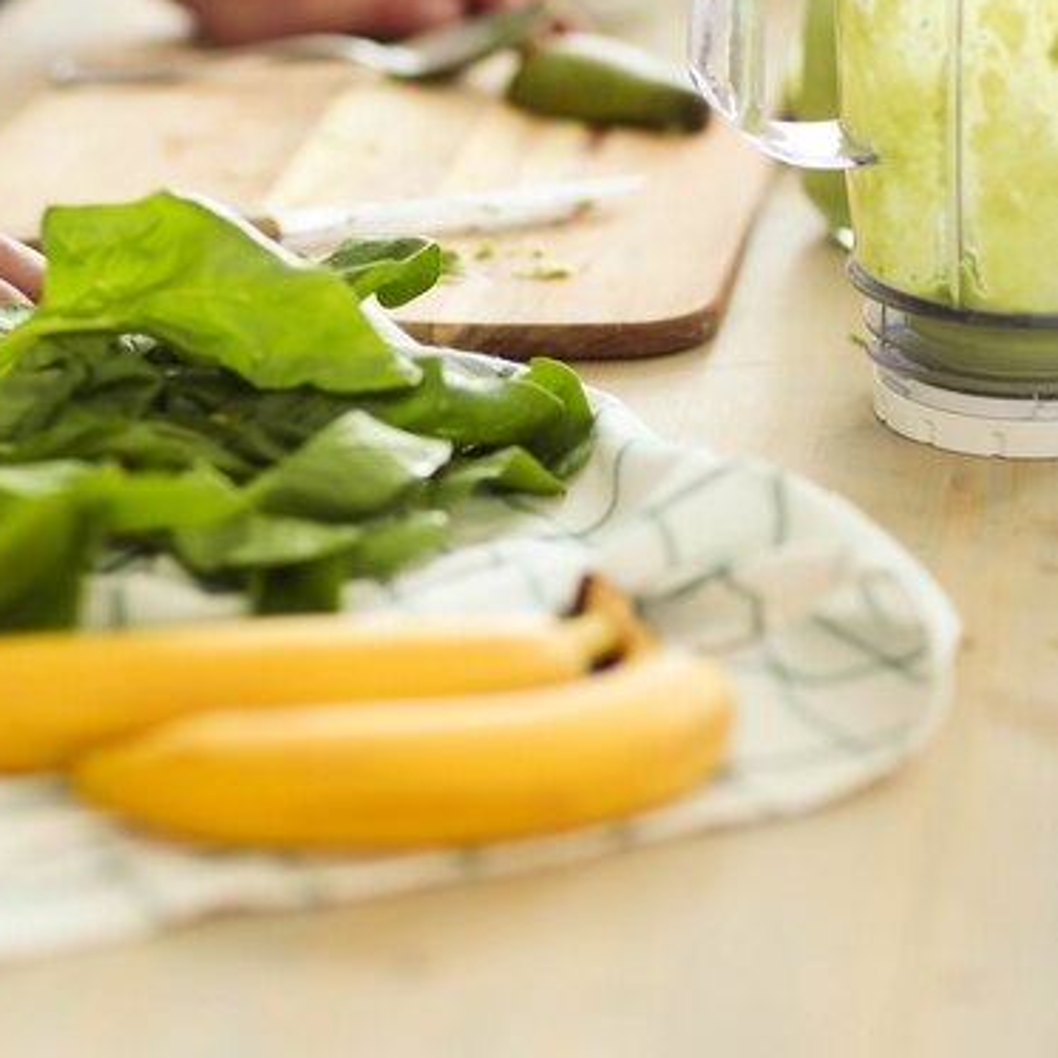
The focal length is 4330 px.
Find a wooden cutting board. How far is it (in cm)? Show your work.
Pixel: (412, 154)
Edge pixels: (4, 126), (741, 251)
Size in the image = √((741 - 4)² + (251 - 126)²) = 748 px
Actual size ≈ 34.9 cm
Depth = focal length · actual size / size in the image = 4330 · 34.9 / 748 = 202.0 cm
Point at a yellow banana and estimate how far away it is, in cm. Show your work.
Pixel: (424, 761)
Edge pixels: (83, 795), (724, 727)
Size in the image = √((724 - 83)² + (795 - 727)²) = 645 px
Actual size ≈ 21.0 cm
Depth = focal length · actual size / size in the image = 4330 · 21.0 / 645 = 141.0 cm
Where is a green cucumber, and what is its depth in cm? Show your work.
Pixel: (605, 86)
Edge pixels: (517, 66), (707, 106)
Size in the image = √((707 - 517)² + (106 - 66)²) = 194 px
Actual size ≈ 9.3 cm
Depth = focal length · actual size / size in the image = 4330 · 9.3 / 194 = 207.6 cm
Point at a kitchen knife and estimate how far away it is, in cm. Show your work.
Pixel: (446, 211)
Edge pixels: (259, 225), (642, 182)
Size in the image = √((642 - 259)² + (225 - 182)²) = 385 px
Actual size ≈ 17.0 cm
Depth = focal length · actual size / size in the image = 4330 · 17.0 / 385 = 191.2 cm
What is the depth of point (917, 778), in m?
1.478
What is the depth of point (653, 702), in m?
1.433
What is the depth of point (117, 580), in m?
1.493
